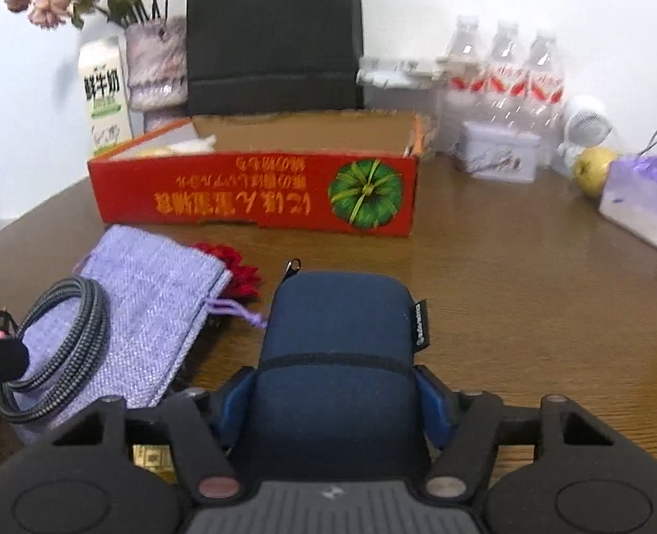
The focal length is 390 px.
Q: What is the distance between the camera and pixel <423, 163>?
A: 51.5 centimeters or so.
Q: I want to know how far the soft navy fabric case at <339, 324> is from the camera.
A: About 14.2 centimeters from the camera.
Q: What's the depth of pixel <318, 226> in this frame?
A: The camera is 32.6 centimeters from pixel <318, 226>.
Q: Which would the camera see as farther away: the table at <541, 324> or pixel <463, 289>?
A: It would be pixel <463, 289>.
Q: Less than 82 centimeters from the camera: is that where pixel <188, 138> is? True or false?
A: True.
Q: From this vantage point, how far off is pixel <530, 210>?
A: Depth: 37.3 centimeters.
